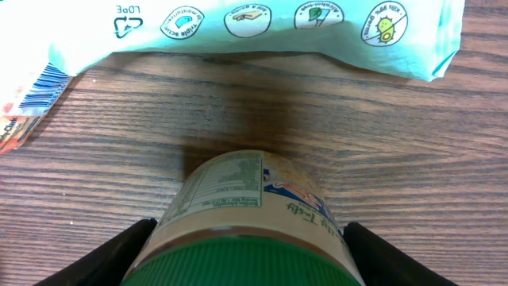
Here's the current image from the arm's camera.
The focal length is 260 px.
- Is the barcode seen at (48, 87) within 20 cm of the gripper's fingertips in a straight line?
[A] Yes [B] No
- A
- which way from the jaws is the teal packet seen at (392, 36) in the image, right or left?
[A] right [B] left
- A
- Tell me whether the teal packet seen at (392, 36) needs to go down or up in the image to reach the barcode seen at (48, 87).
[A] down [B] up
- A
